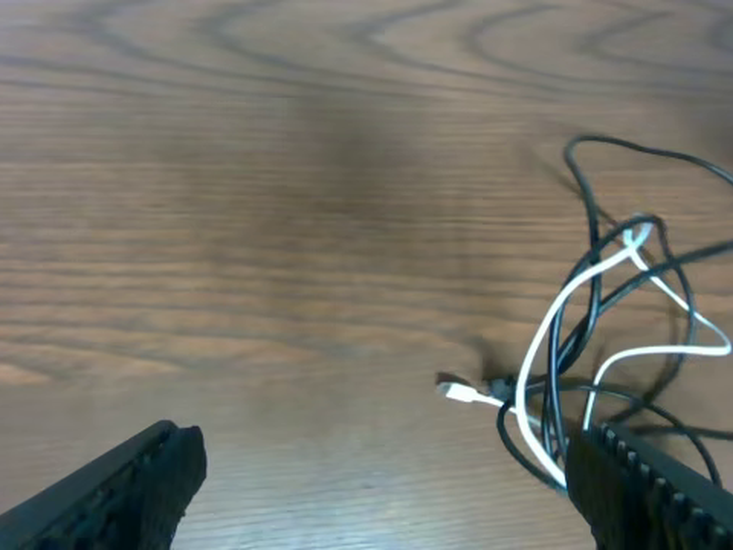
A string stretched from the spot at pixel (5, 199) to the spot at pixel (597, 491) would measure 0.37 meters.
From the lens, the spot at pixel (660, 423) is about 0.34 meters away.
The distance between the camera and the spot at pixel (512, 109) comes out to 0.39 meters.
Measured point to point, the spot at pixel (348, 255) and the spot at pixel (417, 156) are 0.09 meters apart.
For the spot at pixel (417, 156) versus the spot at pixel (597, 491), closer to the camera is the spot at pixel (597, 491).
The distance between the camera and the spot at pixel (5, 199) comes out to 0.32 meters.
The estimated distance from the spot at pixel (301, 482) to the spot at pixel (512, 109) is 0.31 meters.
